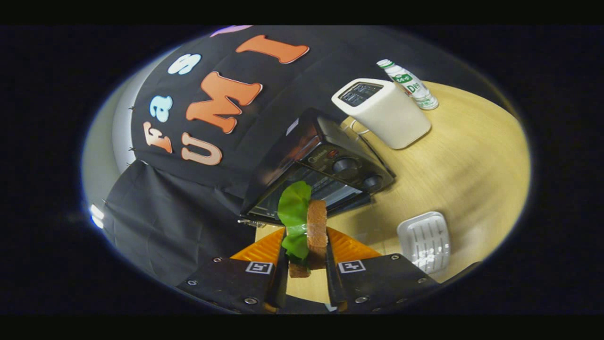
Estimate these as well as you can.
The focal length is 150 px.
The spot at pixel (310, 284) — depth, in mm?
315 mm

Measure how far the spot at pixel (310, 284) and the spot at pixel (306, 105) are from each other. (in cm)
72.0 cm

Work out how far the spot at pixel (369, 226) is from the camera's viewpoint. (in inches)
10.8 in

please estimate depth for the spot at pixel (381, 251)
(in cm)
22.0 cm

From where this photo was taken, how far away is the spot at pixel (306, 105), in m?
0.585 m

